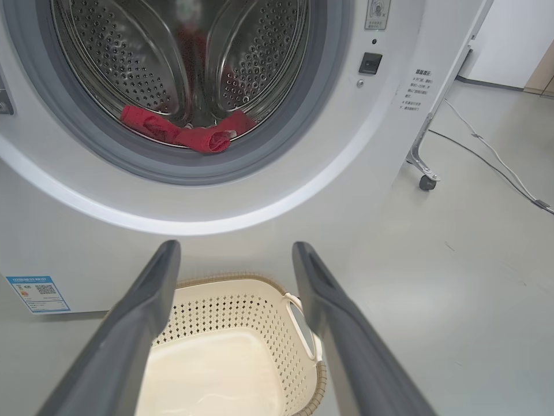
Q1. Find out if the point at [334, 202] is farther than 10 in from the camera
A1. Yes.

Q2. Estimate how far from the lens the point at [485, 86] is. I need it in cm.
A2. 288.2

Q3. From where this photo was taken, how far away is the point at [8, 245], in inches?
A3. 12.7

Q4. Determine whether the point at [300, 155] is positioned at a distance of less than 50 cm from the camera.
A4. Yes.

